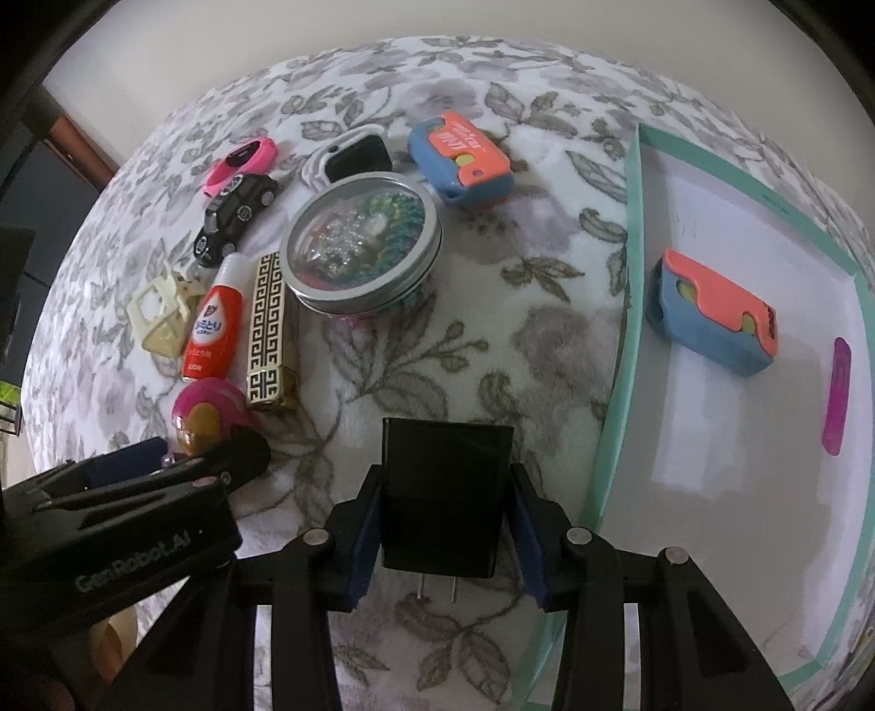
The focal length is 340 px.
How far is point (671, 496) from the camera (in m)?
0.11
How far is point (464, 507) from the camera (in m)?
0.10
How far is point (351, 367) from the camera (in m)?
0.14
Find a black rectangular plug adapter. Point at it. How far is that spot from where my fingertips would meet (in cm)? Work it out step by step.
Where the fingertips would meet: pixel (446, 478), depth ≈ 12.9 cm
Black rectangular plug adapter: pixel (444, 472), depth ≈ 10.0 cm
Forward = object depth - fingertip depth = 10.0 - 12.9 = -2.9 cm
Right of the fingertips ≈ -0.1 cm
Down from the fingertips ≈ -1.0 cm
Distance = √(forward² + right² + down²) = √((-2.9)² + (-0.1)² + (-1.0)²) = 3.1 cm
